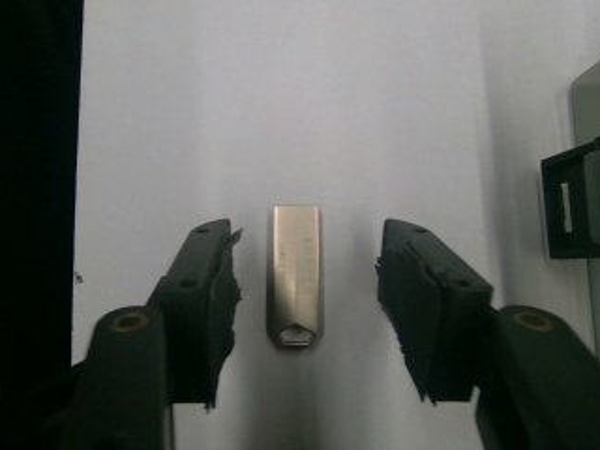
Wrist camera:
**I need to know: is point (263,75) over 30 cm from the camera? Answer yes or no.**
no

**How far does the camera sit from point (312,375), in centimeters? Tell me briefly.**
The distance between the lens and point (312,375) is 11.3 cm.

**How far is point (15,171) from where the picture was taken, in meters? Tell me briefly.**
The depth of point (15,171) is 0.121 m.

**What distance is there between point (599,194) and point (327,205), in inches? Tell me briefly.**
A string stretched from point (599,194) to point (327,205) would measure 2.5 in.

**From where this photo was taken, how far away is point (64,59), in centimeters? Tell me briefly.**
Point (64,59) lies at roughly 12.9 cm from the camera.

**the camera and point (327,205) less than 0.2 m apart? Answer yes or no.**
yes

